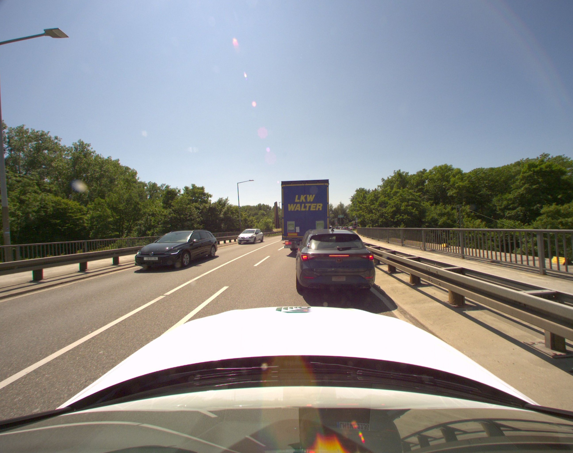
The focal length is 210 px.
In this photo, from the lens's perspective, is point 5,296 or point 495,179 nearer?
point 5,296

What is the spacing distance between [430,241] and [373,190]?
167 ft

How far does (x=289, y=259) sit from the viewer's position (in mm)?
9950

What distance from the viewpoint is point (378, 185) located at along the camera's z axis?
66.9m

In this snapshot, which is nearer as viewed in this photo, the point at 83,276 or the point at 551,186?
the point at 83,276

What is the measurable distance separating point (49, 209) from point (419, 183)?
76778 millimetres

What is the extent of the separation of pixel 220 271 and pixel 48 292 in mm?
4221

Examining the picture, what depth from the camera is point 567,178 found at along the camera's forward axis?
47.6 meters

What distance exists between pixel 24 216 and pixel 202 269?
40.1 metres

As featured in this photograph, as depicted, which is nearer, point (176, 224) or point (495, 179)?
point (176, 224)

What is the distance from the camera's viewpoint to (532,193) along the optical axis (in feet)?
148

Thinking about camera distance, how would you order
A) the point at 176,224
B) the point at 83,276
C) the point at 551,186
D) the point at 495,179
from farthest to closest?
the point at 495,179 → the point at 551,186 → the point at 176,224 → the point at 83,276

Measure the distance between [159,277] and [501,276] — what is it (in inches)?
355

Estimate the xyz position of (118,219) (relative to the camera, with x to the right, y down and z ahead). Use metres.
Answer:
(-29.30, -1.00, 36.57)

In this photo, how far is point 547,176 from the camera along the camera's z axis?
1788 inches

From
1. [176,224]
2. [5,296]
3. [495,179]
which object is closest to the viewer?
[5,296]

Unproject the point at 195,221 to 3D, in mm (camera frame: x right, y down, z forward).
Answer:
(-12945, -443, 29274)

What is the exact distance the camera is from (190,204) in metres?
29.5

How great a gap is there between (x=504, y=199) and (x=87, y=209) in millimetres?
89345

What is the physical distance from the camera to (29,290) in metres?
5.47

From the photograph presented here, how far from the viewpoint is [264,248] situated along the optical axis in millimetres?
15756

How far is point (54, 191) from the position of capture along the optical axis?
35.9m

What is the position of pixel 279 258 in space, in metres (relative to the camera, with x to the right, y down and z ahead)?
(-0.53, 1.58, 10.18)
